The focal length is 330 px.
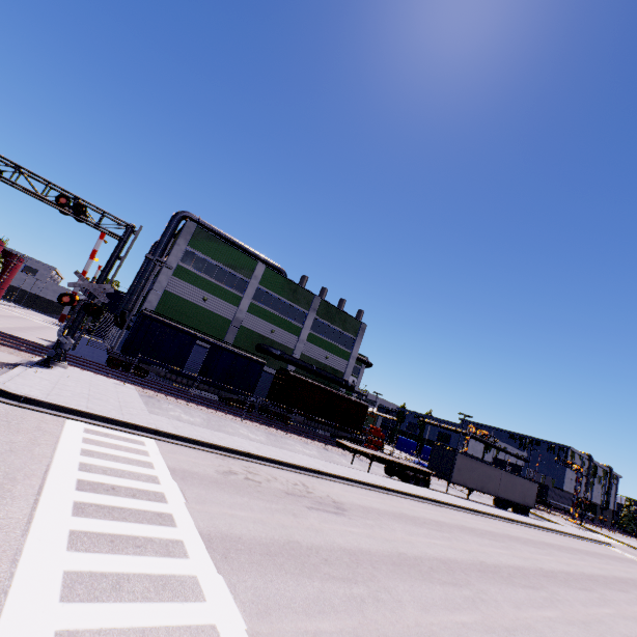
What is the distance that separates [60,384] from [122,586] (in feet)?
41.8

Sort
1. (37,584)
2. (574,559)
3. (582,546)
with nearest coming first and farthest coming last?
1. (37,584)
2. (574,559)
3. (582,546)

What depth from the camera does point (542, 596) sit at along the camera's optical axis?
1093 cm

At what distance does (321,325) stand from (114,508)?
34.5 m

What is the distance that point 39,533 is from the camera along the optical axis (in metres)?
4.96

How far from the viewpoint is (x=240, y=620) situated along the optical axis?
4.73 metres

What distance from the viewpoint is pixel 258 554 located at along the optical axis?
22.2 ft

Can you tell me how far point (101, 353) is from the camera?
3765cm

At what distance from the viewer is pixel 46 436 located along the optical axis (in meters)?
8.72

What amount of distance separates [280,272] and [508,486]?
32.9 m

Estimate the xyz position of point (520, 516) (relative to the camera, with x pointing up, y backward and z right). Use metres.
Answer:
(-18.42, -31.10, 18.77)

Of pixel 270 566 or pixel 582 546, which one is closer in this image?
pixel 270 566

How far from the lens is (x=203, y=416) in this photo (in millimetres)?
21401

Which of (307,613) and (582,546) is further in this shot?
(582,546)

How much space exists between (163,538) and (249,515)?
2.93 meters

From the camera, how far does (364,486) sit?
18127 millimetres

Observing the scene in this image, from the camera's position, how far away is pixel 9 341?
65.4ft

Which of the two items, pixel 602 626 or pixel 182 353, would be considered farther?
pixel 182 353

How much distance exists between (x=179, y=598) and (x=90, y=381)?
643 inches

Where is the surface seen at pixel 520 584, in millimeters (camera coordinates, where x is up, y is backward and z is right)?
(-8977, -11275, 6797)

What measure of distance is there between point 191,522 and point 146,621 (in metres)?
3.04

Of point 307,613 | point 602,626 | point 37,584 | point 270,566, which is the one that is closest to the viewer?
point 37,584

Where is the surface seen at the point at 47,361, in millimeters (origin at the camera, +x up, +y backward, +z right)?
(-2201, -16899, -13852)
